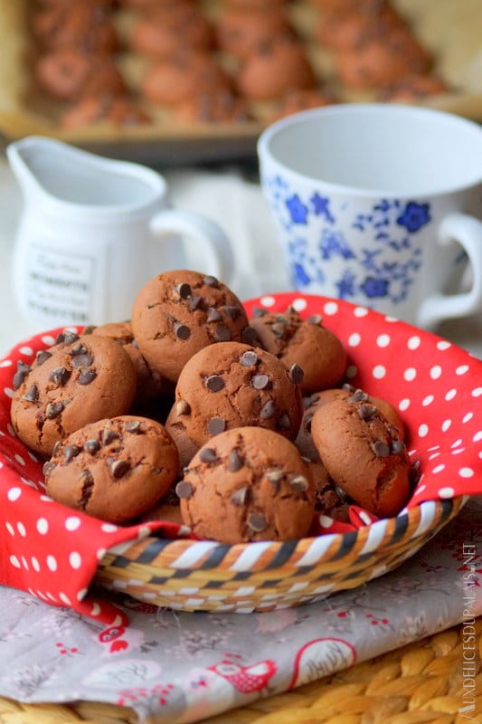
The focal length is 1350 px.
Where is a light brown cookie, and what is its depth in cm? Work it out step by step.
Location: (248, 489)
Edges: (175, 489), (313, 489)
Apparent size = 313 - 175 = 138 px
True size: about 5.0 cm
Distance from the camera = focal length * true size / apparent size = 1350 * 5.0 / 138 = 48.9 cm
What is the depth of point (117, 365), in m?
0.552
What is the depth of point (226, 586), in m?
0.485
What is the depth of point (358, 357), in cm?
62.2
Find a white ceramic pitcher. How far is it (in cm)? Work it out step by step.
Location: (97, 233)
Edges: (23, 217), (232, 264)
Apparent size = sqrt((232 - 23)^2 + (264 - 217)^2) = 214 px
True size: about 11.8 cm
Distance from the camera = focal length * true size / apparent size = 1350 * 11.8 / 214 = 74.4 cm
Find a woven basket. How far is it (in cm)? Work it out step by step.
Location: (268, 565)
Edges: (105, 586), (460, 508)
Apparent size = sqrt((460 - 105)^2 + (586 - 508)^2) = 363 px
True size: about 13.1 cm
Distance from the camera = focal length * true size / apparent size = 1350 * 13.1 / 363 = 48.7 cm
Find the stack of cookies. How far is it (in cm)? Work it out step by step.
Location: (209, 419)
Edges: (14, 386), (404, 452)
Apparent size = sqrt((404 - 14)^2 + (452 - 386)^2) = 396 px
True size: about 15.7 cm
Distance from the camera = focal length * true size / apparent size = 1350 * 15.7 / 396 = 53.5 cm
